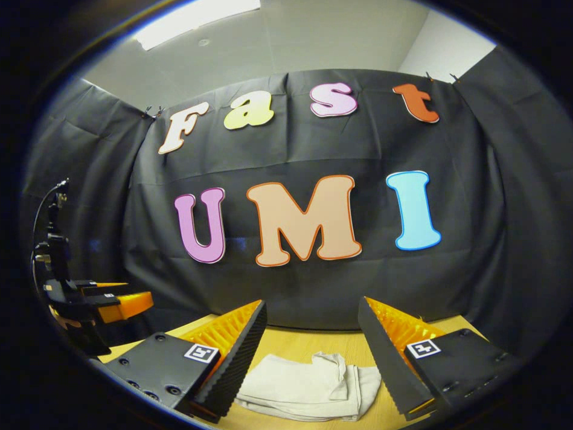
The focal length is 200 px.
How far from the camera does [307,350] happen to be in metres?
0.50

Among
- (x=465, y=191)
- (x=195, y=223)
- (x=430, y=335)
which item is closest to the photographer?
(x=430, y=335)

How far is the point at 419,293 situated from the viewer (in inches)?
18.13

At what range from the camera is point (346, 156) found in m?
0.59

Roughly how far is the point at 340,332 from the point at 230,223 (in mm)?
622

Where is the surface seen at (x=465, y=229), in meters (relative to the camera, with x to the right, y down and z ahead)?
(0.600, 0.050, 0.447)

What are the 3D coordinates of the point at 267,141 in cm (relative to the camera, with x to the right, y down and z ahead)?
(-7.7, -30.9, 67.2)

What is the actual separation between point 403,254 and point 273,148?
597 mm

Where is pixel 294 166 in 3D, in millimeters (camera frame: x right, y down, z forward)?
(24, -185, 633)

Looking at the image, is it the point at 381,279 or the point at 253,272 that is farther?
the point at 253,272

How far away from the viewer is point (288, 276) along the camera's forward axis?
635mm

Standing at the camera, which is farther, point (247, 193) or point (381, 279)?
point (247, 193)

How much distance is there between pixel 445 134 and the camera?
1.706 feet

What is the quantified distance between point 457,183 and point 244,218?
797 millimetres

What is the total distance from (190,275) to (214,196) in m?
0.41

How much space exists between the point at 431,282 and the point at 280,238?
52.8 cm

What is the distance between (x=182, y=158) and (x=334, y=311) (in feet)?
3.08

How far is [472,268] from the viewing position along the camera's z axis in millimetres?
402

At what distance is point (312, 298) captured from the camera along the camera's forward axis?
1.958 ft

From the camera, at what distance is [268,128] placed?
2.208 feet

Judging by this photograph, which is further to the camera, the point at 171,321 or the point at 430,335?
the point at 171,321

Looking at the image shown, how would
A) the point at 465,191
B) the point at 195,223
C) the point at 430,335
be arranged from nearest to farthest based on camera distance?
1. the point at 430,335
2. the point at 465,191
3. the point at 195,223

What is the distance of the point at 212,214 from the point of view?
2.325ft
